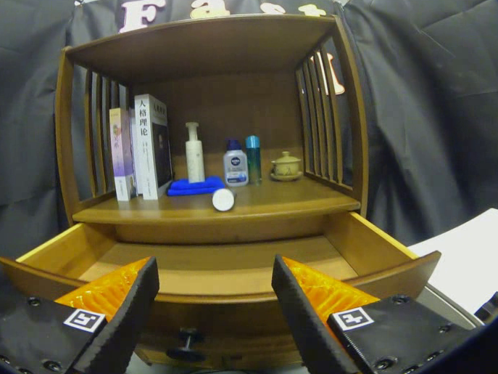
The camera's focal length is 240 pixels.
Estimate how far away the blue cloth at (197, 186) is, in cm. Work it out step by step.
Actual span ≈ 13.2 cm
Edge pixels: (168, 189), (224, 184)
Span in the image = √((224 - 168)² + (189 - 184)²) = 56 px
Depth = focal length · actual span / span in the image = 240 · 13.2 / 56 = 56.6 cm
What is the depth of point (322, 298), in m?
0.087
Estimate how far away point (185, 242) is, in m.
0.490
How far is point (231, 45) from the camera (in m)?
0.463
